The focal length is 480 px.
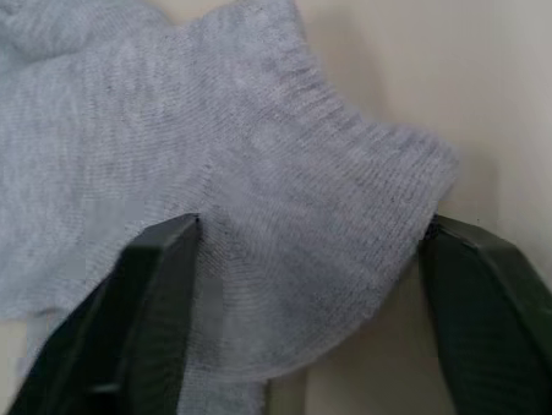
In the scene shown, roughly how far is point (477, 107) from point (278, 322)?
0.191 ft

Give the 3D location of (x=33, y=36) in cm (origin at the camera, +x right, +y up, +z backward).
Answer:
(-7.1, 5.0, -13.5)

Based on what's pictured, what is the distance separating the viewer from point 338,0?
0.117 metres

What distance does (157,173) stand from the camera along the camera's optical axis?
0.364 ft

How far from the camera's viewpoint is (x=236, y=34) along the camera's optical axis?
10.4cm

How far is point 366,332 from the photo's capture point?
0.091 meters

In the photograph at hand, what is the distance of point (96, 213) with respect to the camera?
11.8 centimetres

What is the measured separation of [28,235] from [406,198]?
0.096 metres

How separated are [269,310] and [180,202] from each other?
1.27 inches

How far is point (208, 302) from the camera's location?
98 mm

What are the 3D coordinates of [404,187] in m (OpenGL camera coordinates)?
(0.023, 0.004, -0.085)

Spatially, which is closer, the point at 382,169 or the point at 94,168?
the point at 382,169

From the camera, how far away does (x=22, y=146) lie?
12.7 centimetres

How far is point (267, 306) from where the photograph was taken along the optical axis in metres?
0.091

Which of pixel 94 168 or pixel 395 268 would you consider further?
pixel 94 168

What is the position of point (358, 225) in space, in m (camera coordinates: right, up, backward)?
(0.015, -0.003, -0.086)

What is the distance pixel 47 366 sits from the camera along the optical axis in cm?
6.2

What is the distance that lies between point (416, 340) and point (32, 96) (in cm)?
11.5

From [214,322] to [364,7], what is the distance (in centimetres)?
8.1
